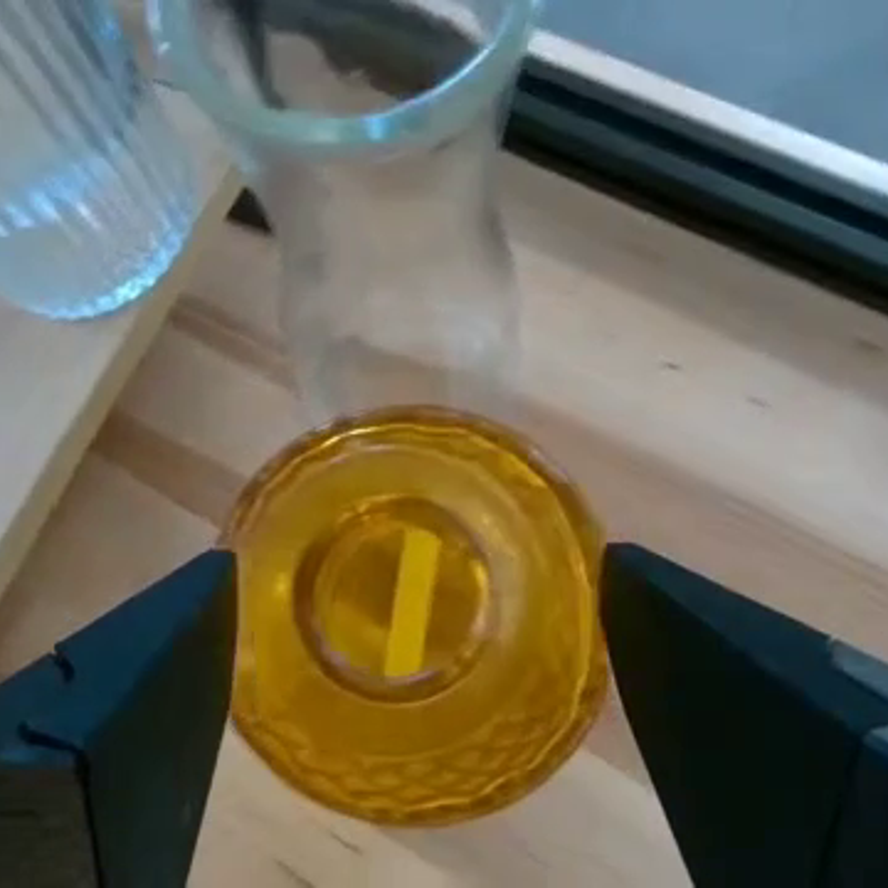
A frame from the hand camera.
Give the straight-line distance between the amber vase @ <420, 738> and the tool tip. 2.1 cm.
